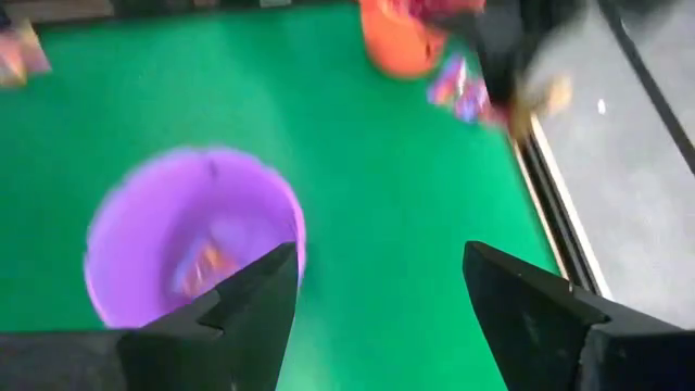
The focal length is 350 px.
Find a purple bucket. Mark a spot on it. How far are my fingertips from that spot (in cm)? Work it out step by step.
Where the fingertips would meet: pixel (388, 256), depth ~ 10.9 cm
Purple bucket: pixel (197, 189), depth ~ 36.4 cm
Forward = object depth - fingertip depth = 36.4 - 10.9 = 25.5 cm
Right of the fingertips ~ -17.4 cm
Down from the fingertips ~ -2.5 cm
Distance = sqrt(forward**2 + right**2 + down**2) = sqrt(25.5**2 + (-17.4)**2 + (-2.5)**2) = 31.0 cm
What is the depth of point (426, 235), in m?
0.446
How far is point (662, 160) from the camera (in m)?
1.528
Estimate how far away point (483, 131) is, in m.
0.504
